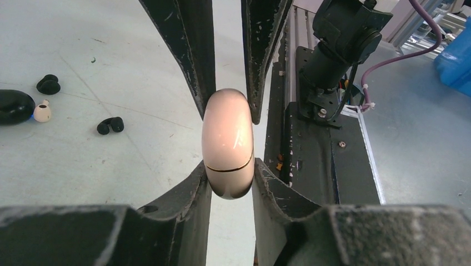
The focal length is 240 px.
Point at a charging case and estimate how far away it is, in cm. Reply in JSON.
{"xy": [228, 143], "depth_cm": 9.9}
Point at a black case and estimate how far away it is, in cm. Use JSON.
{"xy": [13, 106], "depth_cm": 23.0}
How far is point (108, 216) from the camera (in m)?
0.033
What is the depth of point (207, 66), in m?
0.118
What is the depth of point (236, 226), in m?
0.235
